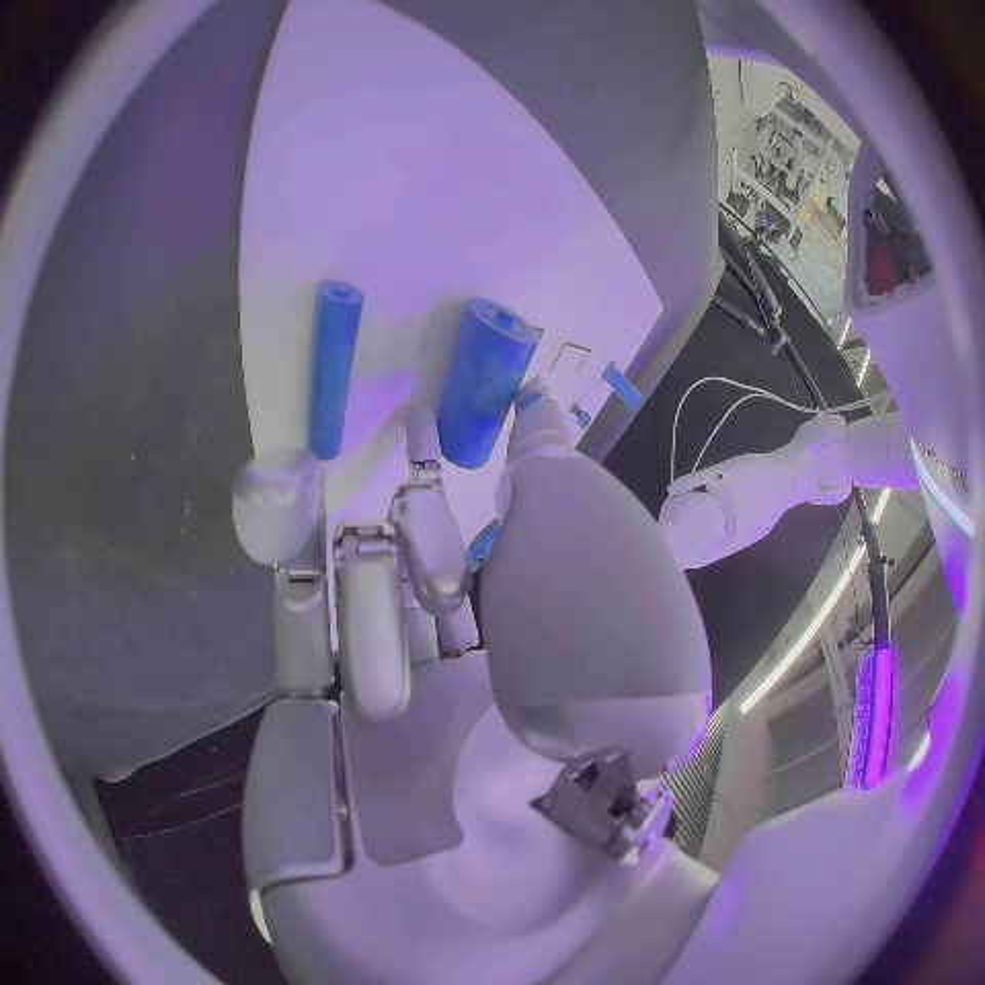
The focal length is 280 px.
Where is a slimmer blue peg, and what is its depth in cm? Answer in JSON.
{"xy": [333, 364], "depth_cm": 7.3}
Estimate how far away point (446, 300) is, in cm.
10.2
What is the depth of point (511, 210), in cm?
9.0
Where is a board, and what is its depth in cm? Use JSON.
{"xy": [454, 185], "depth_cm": 7.1}
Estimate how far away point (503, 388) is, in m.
0.112
